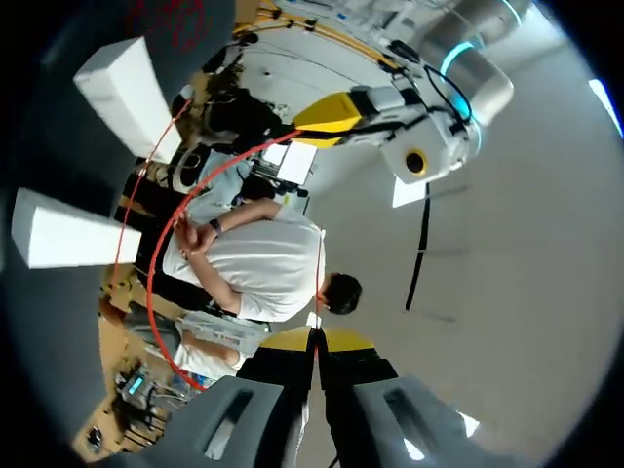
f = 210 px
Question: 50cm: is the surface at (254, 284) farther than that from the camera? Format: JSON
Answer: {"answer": true}

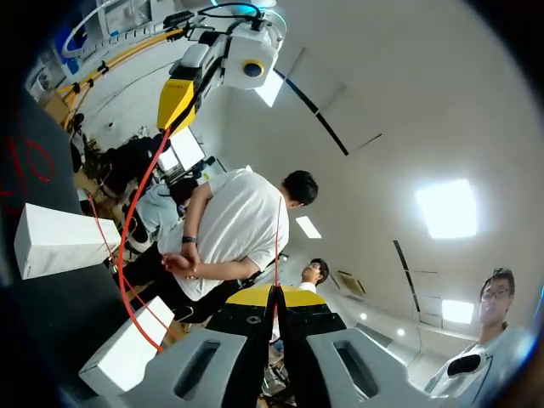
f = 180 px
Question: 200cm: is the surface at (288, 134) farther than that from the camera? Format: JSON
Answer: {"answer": true}

